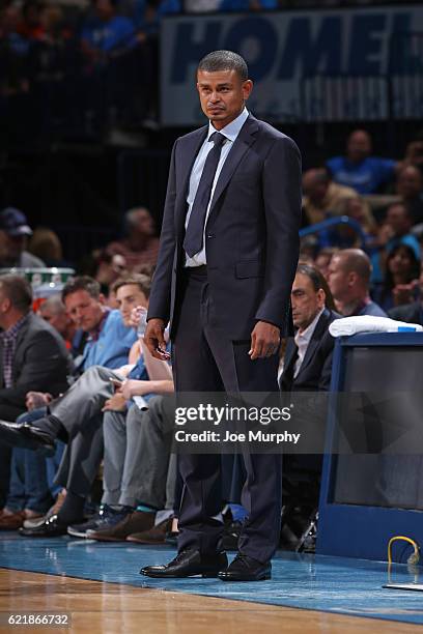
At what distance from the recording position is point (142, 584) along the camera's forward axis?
10.9m

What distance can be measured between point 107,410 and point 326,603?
217 inches

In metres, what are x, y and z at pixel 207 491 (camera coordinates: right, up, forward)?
(-0.01, -0.70, 11.24)

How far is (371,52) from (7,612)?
18.7 meters

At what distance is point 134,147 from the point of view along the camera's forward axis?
30.8 metres

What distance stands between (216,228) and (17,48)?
61.8 ft

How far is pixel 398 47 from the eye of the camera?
27141 millimetres

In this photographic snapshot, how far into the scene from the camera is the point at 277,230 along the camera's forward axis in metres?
10.9

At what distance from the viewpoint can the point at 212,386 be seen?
1123 cm

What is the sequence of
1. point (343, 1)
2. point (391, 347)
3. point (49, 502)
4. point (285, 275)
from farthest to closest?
point (343, 1) → point (49, 502) → point (391, 347) → point (285, 275)

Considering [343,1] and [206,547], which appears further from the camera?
[343,1]

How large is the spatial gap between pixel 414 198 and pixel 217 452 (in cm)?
1354

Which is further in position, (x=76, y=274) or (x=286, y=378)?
(x=76, y=274)

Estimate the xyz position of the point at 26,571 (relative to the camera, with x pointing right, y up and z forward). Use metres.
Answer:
(-0.78, -1.08, 11.95)

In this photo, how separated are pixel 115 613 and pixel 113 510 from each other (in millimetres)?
5723

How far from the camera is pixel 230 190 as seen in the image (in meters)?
11.0

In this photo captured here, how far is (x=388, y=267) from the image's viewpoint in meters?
19.4

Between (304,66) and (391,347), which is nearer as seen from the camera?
(391,347)

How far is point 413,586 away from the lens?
1069 centimetres

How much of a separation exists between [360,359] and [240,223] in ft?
7.75

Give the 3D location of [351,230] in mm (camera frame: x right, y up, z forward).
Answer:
(1173, 723, 23578)

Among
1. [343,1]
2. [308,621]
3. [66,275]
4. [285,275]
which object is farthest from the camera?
[343,1]

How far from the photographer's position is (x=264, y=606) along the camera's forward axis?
31.7 ft
